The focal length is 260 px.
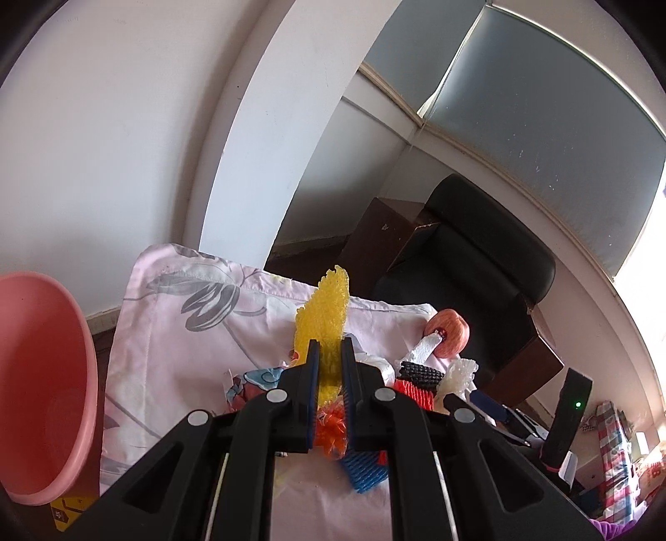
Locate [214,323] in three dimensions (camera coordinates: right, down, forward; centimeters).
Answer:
(-13.0, 4.5, 26.2)

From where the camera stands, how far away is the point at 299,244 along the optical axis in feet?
4.467

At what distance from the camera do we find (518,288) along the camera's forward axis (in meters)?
1.027

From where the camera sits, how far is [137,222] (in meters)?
0.486

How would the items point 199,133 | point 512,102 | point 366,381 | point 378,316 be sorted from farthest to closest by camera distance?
point 512,102
point 199,133
point 378,316
point 366,381

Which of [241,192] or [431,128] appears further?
[431,128]

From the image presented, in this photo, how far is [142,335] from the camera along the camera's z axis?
197mm

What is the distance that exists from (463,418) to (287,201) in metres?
0.729

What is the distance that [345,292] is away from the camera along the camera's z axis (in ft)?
0.487

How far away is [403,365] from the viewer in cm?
30.5

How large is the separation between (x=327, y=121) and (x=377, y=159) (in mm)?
854

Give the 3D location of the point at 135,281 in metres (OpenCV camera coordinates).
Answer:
(-0.225, -0.001, 0.232)

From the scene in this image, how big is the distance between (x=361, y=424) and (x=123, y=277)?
0.753 metres

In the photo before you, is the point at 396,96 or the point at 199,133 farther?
the point at 396,96

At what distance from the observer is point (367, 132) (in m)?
1.094

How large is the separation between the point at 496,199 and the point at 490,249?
326 millimetres

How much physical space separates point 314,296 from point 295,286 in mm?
205

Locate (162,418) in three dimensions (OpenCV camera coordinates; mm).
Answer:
(-140, 112, 156)

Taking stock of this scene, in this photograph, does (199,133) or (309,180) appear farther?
(309,180)

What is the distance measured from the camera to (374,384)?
0.087 m

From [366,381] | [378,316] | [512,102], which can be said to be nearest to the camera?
[366,381]

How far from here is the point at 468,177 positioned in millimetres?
1207

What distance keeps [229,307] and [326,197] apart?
110.2 cm
